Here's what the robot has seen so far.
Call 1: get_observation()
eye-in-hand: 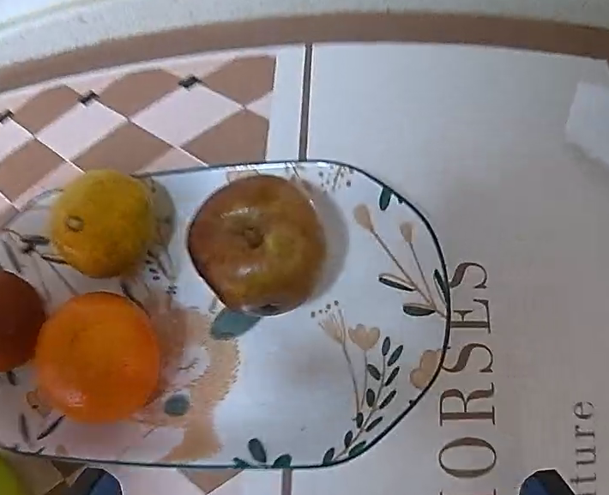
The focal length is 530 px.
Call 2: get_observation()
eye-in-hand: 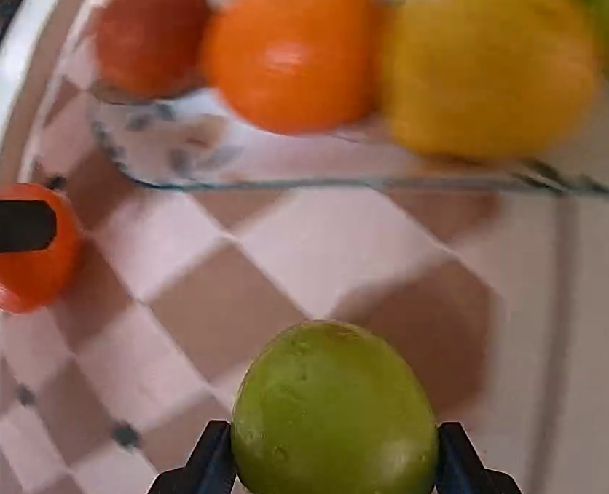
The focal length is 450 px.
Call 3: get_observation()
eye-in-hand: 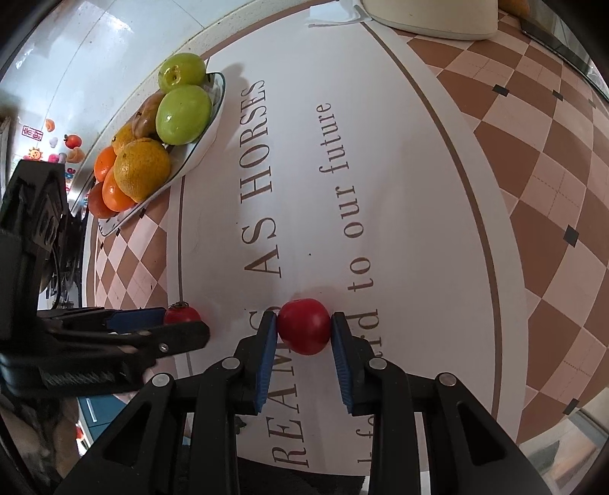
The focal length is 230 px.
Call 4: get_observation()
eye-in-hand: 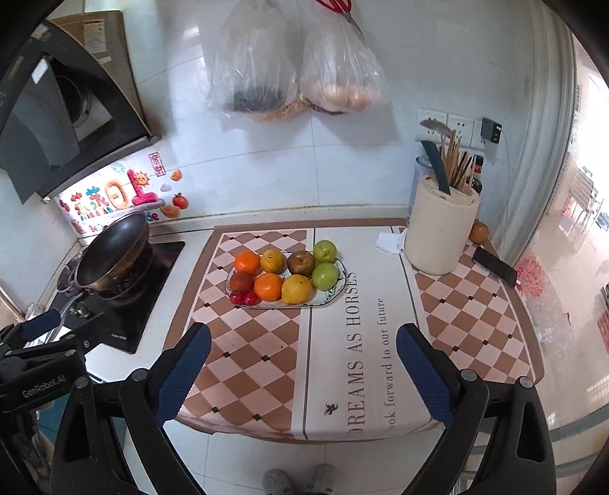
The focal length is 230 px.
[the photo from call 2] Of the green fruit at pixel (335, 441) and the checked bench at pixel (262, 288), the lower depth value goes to the green fruit.
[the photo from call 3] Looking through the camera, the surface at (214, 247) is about 17 cm away.
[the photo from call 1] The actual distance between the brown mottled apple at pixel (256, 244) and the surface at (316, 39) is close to 21 cm.
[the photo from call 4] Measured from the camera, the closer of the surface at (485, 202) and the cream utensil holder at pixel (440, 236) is the cream utensil holder at pixel (440, 236).
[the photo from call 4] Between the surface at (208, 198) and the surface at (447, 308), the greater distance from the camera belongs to the surface at (208, 198).
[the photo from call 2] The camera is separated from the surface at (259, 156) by 15 cm.
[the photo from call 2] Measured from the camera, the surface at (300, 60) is 11 cm away.
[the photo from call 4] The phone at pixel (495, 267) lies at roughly 48 cm from the camera.
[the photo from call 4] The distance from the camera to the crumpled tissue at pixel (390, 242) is 58 cm.
